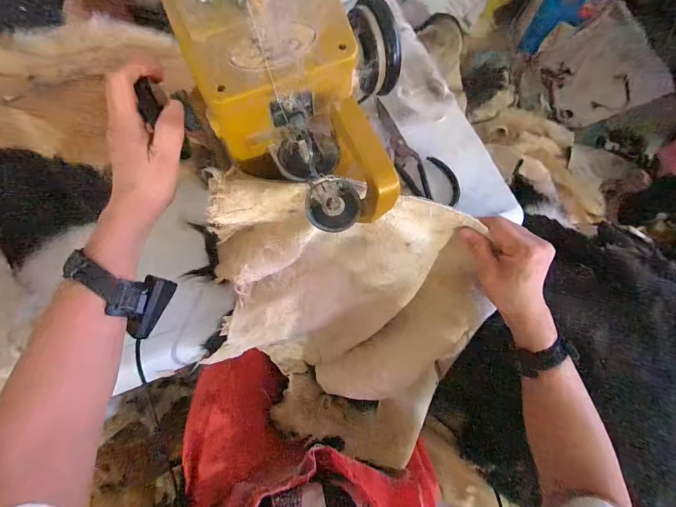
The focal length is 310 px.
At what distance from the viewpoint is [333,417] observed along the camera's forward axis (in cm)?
47.9

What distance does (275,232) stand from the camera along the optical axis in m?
0.346

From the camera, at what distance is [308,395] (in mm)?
509

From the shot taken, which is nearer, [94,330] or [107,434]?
[94,330]

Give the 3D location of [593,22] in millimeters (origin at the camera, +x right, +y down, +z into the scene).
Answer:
(1042, -942, 1282)

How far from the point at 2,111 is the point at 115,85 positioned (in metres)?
0.320

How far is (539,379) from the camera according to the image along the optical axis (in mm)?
385

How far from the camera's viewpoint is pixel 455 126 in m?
0.529

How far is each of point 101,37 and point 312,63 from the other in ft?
1.306

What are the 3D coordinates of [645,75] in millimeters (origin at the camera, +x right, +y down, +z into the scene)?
(1209, -701, 1236)

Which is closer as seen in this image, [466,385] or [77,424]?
[77,424]

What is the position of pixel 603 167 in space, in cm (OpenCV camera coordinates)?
(112.6, -36.5, 133.4)

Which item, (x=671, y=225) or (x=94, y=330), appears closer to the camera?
(x=94, y=330)

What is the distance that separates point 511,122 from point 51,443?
1554 millimetres

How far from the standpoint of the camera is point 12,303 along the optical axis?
1.402ft

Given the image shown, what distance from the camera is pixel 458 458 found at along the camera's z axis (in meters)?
0.529

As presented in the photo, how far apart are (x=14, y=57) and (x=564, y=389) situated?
0.816m

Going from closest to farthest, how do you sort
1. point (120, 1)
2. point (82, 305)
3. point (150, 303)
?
point (82, 305) → point (150, 303) → point (120, 1)

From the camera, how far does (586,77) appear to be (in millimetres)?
1350

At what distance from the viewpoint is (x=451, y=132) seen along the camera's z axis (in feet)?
1.727

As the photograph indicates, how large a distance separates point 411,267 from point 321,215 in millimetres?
145

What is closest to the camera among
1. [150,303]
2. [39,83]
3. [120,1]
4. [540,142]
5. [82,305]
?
[82,305]

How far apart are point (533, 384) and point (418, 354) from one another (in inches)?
5.57
